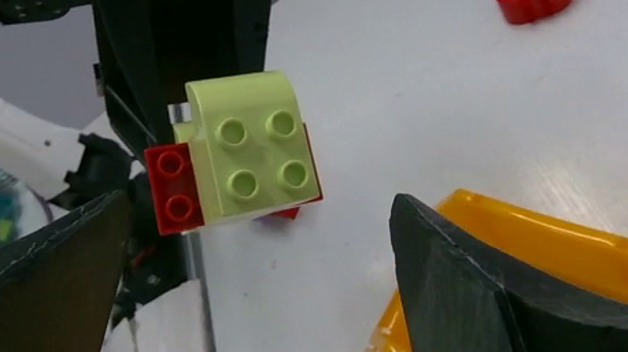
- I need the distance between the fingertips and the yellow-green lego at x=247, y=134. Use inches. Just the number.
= 0.8
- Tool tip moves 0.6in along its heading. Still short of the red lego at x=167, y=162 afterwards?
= Yes.
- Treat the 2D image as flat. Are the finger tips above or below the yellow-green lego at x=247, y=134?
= Below.
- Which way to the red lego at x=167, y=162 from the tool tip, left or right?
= left
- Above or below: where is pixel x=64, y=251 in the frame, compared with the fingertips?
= Below.
